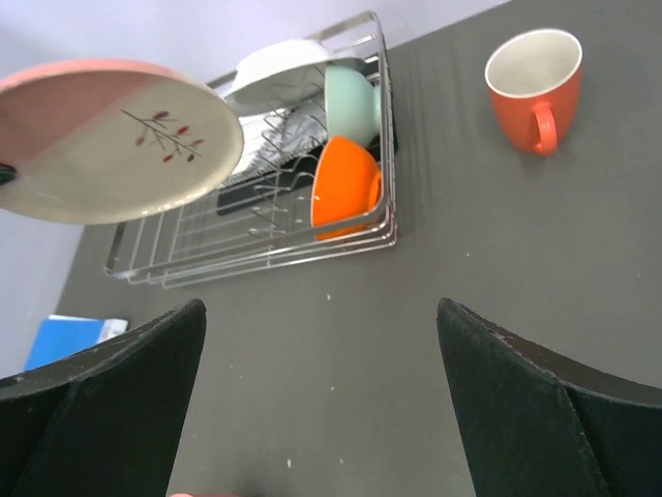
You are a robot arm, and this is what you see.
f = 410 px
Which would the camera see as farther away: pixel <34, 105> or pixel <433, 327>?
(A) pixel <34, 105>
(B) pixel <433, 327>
B
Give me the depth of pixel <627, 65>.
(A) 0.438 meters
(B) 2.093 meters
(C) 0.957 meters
A
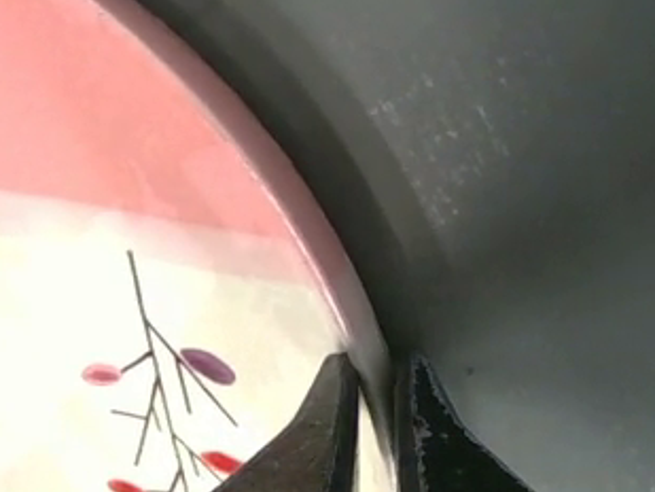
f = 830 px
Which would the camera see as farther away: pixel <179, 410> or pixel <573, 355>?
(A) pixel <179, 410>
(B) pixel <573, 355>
A
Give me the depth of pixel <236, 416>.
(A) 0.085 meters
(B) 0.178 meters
B
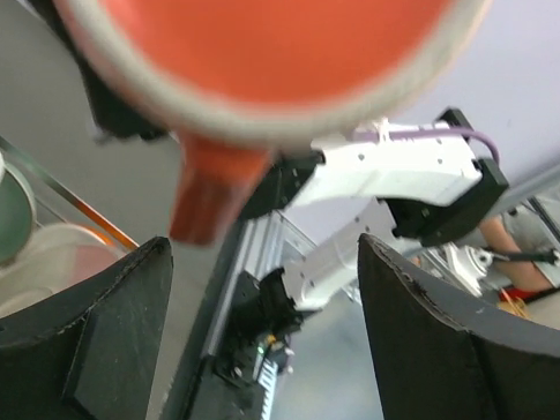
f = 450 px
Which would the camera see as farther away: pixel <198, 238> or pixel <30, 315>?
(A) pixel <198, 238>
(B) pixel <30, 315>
A
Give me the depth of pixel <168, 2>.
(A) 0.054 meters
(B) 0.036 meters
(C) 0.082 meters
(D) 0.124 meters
A
